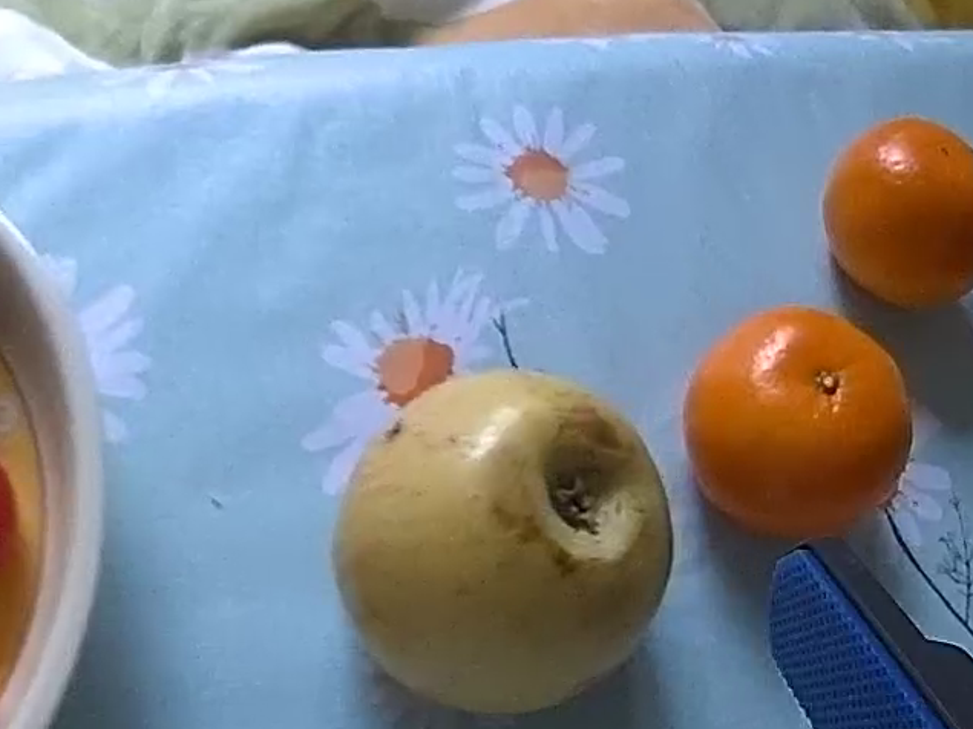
Picture the camera frozen in place: which way must the bowl at <63, 403> move to reach the horizontal centre of the image? right
Answer right or left: where is the bowl at <63, 403> relative to the large yellow apple in the photo? left
Is the large yellow apple too wide to fit in a gripper that opens to 3 inches? (yes/no) no
